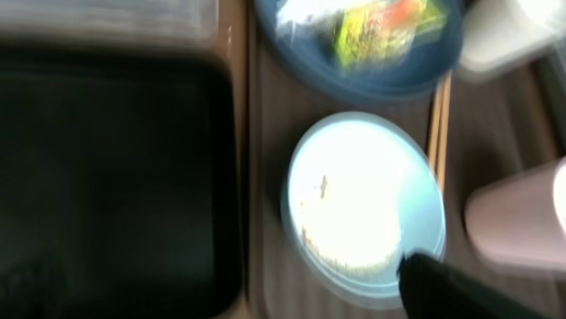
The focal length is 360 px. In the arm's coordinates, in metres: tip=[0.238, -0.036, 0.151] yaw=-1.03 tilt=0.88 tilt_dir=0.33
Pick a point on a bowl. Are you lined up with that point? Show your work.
Bowl: pixel (367, 193)
Going straight down, the gripper lands at: (170, 282)
Gap right in the picture ≈ 0.151 m
Gap up in the picture ≈ 0.069 m
Picture right, in the arm's axes = (cos(yaw), sin(yaw)) = (cos(-1.03), sin(-1.03)) = (0.515, -0.857)
Picture up, in the arm's axes = (-sin(yaw), cos(yaw)) = (0.857, 0.515)
Move = gap right · picture right + gap up · picture up = 0.151 · (0.515, -0.857) + 0.069 · (0.857, 0.515) = (0.137, -0.094) m
Goal = tip + move = (0.238, -0.036) + (0.137, -0.094) = (0.375, -0.130) m
Distance to move = √(0.137² + (-0.094)²) = 0.166 m
Lined up (within 0.02 m)? 0.166 ≥ 0.02, so no
